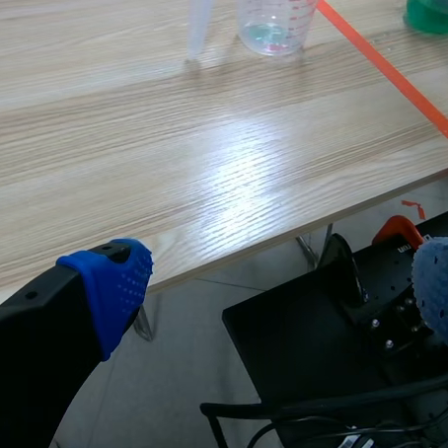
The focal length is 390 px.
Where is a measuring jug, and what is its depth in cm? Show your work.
Location: (273, 20)
Edge pixels: (238, 26), (309, 26)
Span in pixels = 309 - 238 = 71 px
Physical span ≈ 7.2 cm
Depth = focal length × physical span / span in pixels = 390 × 7.2 / 71 = 39.5 cm
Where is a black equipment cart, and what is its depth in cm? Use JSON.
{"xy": [367, 371], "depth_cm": 47.3}
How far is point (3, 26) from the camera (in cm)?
38.8
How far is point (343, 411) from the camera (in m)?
0.430
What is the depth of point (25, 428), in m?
0.074
